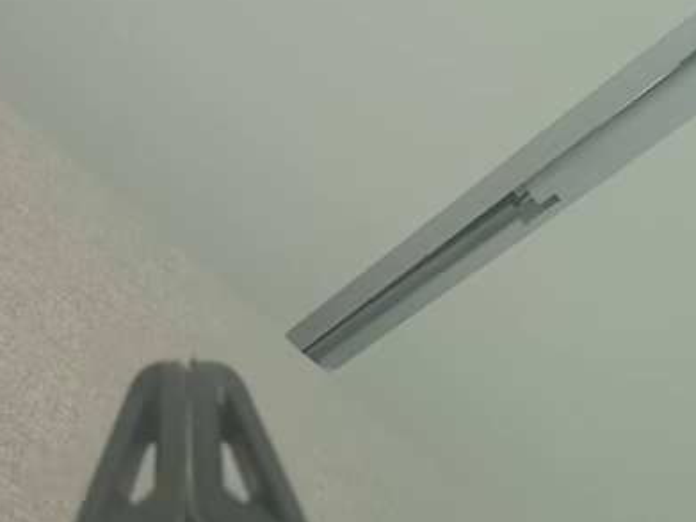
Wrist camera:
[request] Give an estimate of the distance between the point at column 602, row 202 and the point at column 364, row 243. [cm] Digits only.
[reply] 20.3
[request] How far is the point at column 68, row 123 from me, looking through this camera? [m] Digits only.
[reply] 0.689
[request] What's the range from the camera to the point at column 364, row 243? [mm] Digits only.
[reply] 783
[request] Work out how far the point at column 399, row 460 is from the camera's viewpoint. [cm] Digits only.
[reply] 48.9
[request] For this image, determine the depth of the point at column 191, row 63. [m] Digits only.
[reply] 0.679
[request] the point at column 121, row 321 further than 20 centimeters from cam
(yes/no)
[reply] yes
